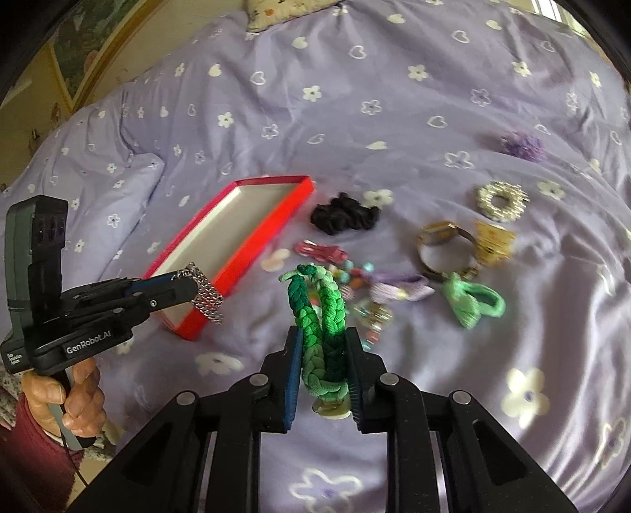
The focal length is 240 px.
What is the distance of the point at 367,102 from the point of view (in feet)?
1.392

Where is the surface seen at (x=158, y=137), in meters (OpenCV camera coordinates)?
(-0.549, -0.453, 0.594)

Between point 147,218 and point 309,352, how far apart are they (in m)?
0.744

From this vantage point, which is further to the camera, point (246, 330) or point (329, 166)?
point (329, 166)

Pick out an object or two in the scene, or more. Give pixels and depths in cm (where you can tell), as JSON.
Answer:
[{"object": "pearl scrunchie", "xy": [503, 199], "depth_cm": 21.2}, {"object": "green braided bracelet", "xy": [319, 311]}, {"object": "mint hair tie", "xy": [473, 300]}, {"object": "purple flower", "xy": [522, 146]}, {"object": "gold watch", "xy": [441, 240], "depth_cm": 21.6}, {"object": "chain", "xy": [205, 298]}]

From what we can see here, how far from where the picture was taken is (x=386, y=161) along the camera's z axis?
327 millimetres

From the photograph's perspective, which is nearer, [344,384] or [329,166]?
[344,384]

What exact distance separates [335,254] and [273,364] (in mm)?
165

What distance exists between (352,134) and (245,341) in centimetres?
40.3

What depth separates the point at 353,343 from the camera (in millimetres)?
105

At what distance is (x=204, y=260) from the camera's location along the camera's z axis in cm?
35.3

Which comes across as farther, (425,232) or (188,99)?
(188,99)

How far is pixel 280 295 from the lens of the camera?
0.242 m

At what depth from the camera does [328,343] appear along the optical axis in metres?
0.116

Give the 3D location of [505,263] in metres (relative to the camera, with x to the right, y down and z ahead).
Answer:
(0.166, -0.006, 0.171)

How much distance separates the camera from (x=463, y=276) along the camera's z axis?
18.1 centimetres

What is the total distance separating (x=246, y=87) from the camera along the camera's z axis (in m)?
0.446

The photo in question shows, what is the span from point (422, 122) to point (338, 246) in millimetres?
331
